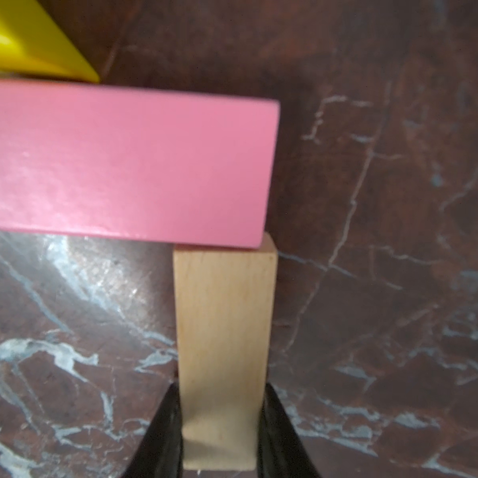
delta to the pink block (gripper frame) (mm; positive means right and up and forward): -20, 76, -7
